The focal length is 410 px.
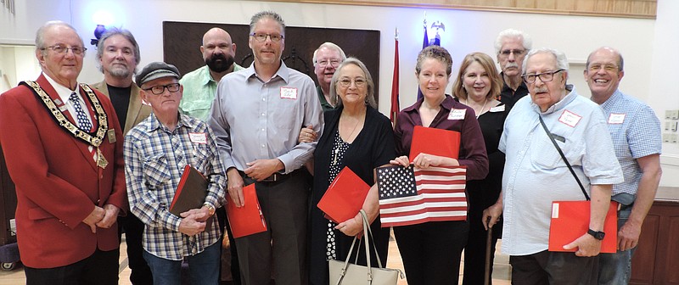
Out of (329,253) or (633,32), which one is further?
(633,32)

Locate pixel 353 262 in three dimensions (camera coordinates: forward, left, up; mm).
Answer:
(2180, -75, -641)

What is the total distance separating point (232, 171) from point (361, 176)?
712 mm

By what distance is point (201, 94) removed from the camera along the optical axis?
9.91 ft

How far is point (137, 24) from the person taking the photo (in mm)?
5594

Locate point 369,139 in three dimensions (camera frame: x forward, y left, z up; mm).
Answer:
(2154, -159, 16)

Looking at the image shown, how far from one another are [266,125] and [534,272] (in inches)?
62.3

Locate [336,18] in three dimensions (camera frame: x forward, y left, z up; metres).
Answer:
(5.91, 0.04, 1.80)

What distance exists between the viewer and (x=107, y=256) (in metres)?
2.07

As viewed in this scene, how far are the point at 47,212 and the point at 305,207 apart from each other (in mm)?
1238

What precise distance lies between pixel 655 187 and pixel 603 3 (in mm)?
5309

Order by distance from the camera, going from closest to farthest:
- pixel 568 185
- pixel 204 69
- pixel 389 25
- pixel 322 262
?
pixel 568 185
pixel 322 262
pixel 204 69
pixel 389 25

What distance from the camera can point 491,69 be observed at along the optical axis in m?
2.61

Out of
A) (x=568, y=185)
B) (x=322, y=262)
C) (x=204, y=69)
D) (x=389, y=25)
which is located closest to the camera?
(x=568, y=185)

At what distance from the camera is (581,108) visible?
1858mm

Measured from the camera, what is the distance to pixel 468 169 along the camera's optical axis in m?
2.11

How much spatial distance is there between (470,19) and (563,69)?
4.50 m

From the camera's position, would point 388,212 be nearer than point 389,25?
Yes

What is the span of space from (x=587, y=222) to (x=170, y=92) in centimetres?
207

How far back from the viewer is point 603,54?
84.8 inches

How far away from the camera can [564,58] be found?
1919 mm

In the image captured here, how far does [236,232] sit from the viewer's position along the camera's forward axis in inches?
88.0

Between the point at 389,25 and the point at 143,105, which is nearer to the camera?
the point at 143,105
